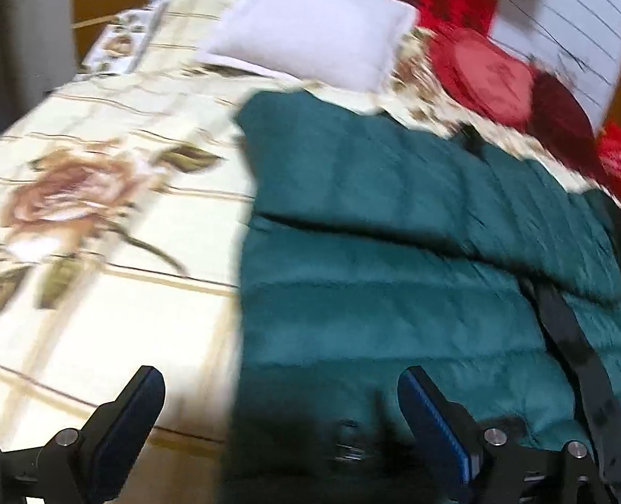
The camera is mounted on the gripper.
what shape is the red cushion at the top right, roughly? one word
round

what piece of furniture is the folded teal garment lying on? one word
bed

I want to know how far the floral bedspread located at (59, 222) is from the camera. Measure in mm. Reply in plain English.
Maybe 215 mm.

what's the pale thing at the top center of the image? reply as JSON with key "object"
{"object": "pillow"}

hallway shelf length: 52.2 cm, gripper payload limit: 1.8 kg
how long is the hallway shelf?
The hallway shelf is 52.2 cm long.

